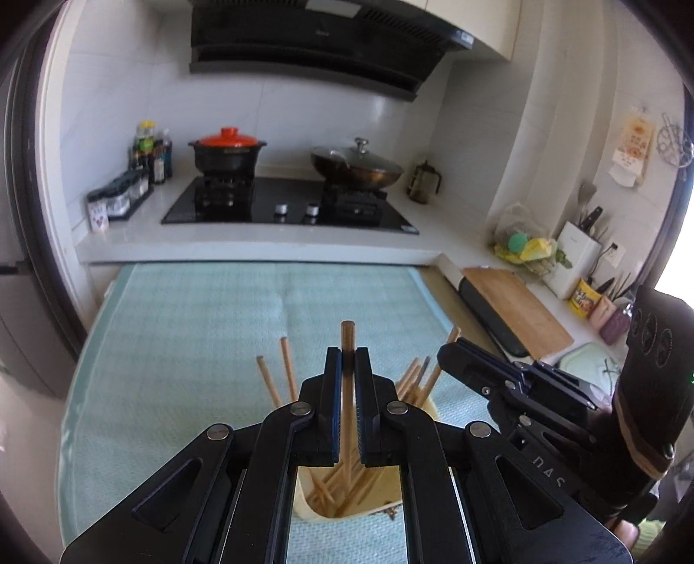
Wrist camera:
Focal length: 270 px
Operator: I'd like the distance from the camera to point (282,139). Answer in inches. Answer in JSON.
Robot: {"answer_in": 37.4}
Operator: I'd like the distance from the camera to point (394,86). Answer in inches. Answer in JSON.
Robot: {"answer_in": 32.5}
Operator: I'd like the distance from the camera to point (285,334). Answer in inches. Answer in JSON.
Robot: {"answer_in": 18.5}
